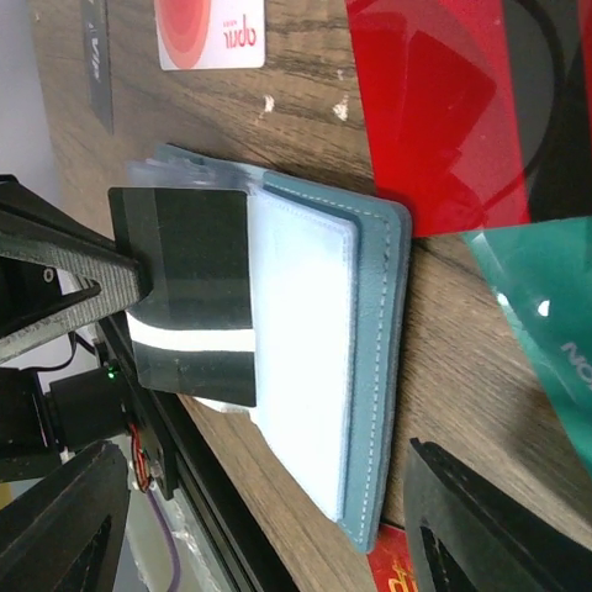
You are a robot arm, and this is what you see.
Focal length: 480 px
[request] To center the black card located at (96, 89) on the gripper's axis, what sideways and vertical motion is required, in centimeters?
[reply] 10.8 to the left, 6.2 up
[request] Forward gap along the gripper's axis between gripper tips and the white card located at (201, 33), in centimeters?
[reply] 11.7
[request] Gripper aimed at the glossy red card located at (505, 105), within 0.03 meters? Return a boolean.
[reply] False
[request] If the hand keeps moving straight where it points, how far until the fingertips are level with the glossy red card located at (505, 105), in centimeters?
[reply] 1.3
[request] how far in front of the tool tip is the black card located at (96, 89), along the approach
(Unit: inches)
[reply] 10.2
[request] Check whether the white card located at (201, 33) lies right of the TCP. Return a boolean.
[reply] False
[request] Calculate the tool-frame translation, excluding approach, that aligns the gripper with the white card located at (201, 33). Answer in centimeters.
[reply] 2.3 to the left, 8.4 up
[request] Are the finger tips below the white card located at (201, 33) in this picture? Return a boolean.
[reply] True
